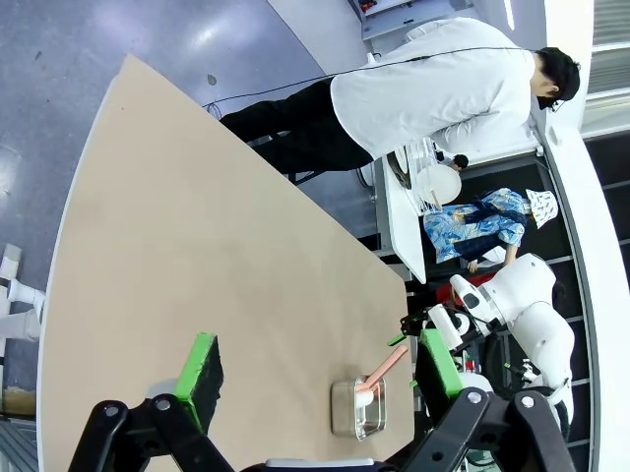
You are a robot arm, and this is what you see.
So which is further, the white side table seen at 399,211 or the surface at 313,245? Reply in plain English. Between the white side table seen at 399,211 and the surface at 313,245, the object deeper in the scene is the white side table seen at 399,211.
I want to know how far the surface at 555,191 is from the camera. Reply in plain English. Along the camera's viewing axis, the surface at 555,191 is 4.069 m out.
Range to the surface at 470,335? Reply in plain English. The estimated depth of the surface at 470,335 from the camera is 0.576 m.
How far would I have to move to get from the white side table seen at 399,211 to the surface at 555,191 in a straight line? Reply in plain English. In the real scene, the white side table seen at 399,211 and the surface at 555,191 are separated by 3.947 m, point to point.
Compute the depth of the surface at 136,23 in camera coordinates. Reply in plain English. The surface at 136,23 appears at a camera distance of 1.311 m.
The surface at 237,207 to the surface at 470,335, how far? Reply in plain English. The real-world distance between the surface at 237,207 and the surface at 470,335 is approximately 0.446 m.
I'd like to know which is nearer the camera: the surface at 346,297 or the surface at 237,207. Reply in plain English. Looking at the surface at 346,297 and the surface at 237,207, what sits nearer the lens is the surface at 237,207.
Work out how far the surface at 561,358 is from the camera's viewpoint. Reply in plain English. Measured from the camera, the surface at 561,358 is 0.468 m away.
